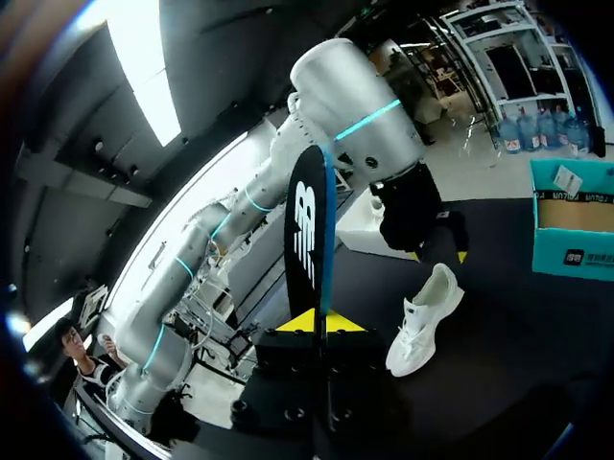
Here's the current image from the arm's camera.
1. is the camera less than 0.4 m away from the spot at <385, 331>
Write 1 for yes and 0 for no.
0
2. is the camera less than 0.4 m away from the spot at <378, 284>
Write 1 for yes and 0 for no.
0
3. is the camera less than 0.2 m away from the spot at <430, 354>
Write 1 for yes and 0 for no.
0
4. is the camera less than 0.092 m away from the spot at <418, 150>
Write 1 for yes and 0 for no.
0
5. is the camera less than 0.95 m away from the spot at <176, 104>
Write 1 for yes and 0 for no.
0
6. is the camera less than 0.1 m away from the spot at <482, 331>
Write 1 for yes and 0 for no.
0
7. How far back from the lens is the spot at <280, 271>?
Close to 1.342 m.
